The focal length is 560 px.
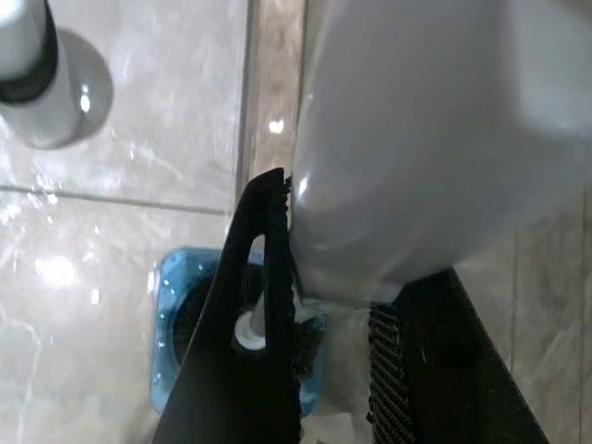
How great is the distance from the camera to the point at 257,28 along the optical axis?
1.605 ft

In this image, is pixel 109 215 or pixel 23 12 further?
pixel 109 215

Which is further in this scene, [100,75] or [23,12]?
[100,75]

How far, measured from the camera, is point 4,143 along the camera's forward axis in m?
0.47

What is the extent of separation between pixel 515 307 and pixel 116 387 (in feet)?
1.27

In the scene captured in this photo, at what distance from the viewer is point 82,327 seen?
470 millimetres

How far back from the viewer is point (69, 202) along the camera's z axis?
1.565 feet

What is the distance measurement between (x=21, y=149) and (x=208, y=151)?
162 millimetres

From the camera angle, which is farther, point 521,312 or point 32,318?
point 521,312

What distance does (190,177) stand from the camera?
1.669 feet

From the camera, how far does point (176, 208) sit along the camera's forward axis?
1.648ft

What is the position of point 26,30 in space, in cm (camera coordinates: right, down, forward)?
(-14.2, -10.1, 28.6)

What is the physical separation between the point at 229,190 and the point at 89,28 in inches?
7.65

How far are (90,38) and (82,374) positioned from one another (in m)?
0.30

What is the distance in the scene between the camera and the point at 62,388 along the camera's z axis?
1.512 ft

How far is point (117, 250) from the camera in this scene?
1.590 feet

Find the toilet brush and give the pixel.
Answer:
(455, 97)

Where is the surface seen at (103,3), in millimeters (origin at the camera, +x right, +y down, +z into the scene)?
(-178, -202, 503)
